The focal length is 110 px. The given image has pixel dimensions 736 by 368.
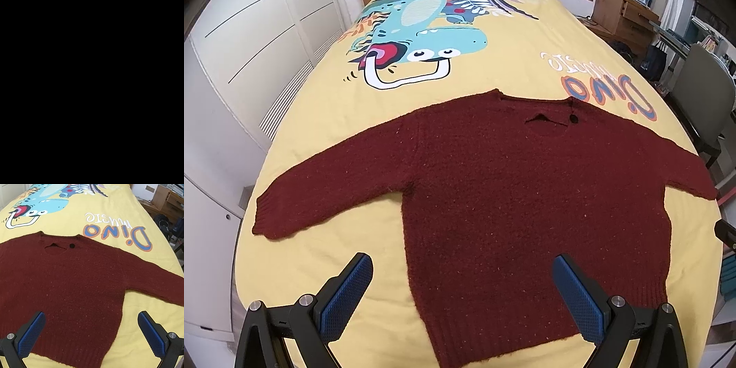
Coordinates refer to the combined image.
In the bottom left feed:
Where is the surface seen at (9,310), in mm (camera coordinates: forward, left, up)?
(257, 256, -103)

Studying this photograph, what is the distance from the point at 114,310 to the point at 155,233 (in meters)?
0.592

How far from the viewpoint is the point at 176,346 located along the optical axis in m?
0.048

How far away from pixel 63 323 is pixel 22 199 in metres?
1.132

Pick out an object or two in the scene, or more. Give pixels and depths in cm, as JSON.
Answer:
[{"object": "wooden desk", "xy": [168, 199], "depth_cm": 101.8}]

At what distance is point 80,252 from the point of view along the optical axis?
15.46 inches

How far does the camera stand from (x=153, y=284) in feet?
1.195

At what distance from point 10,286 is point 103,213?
0.640 m

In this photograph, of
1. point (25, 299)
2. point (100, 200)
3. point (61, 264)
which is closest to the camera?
point (25, 299)

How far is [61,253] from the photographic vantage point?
38.1 centimetres

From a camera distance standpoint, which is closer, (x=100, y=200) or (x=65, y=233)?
(x=65, y=233)

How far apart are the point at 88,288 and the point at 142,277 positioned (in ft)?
0.648

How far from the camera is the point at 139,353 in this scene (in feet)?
0.784

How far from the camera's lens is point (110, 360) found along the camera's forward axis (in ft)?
0.742

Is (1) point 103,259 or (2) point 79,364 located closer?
(2) point 79,364

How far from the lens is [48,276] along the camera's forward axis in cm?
33.2

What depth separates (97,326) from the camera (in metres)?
0.275

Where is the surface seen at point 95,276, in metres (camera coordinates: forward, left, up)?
(0.347, -0.010, -0.002)
